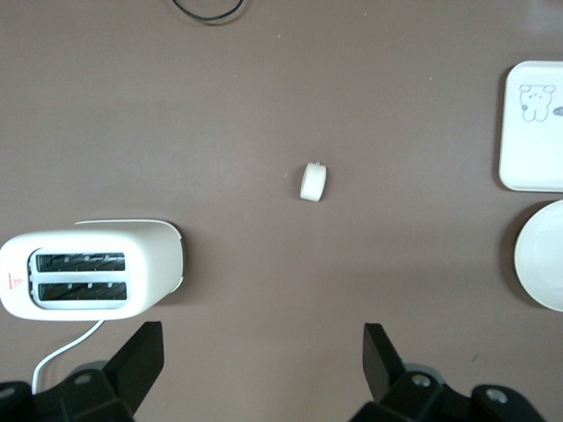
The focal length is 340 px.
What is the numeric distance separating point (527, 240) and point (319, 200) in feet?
1.24

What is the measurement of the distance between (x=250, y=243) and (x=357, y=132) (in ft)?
0.90

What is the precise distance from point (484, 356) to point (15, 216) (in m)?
0.90

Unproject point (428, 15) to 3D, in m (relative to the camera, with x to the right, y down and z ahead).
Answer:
(0.250, -0.346, 0.585)

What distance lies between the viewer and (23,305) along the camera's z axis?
1.550 ft

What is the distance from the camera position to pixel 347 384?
0.63 m

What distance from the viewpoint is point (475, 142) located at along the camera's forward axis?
23.43 inches

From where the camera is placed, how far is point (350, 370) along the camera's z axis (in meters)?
0.62

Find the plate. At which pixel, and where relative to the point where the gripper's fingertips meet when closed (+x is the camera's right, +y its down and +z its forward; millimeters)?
(543, 254), offset (472, 9, 438)

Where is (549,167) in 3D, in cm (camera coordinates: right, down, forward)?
(46.3, -8.3, 59.0)

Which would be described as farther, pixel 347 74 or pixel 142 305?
pixel 347 74

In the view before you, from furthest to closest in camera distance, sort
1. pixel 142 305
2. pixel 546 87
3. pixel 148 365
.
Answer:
pixel 546 87 > pixel 142 305 > pixel 148 365

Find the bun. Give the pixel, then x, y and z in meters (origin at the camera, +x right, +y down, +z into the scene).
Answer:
(314, 182), at (0.051, -0.054, 0.574)

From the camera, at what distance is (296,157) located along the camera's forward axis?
0.60 metres

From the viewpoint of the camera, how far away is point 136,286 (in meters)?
0.47

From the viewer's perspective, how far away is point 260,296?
620mm

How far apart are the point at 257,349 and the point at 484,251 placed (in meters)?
0.45

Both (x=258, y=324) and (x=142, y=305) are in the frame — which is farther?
(x=258, y=324)

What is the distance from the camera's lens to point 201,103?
0.60m
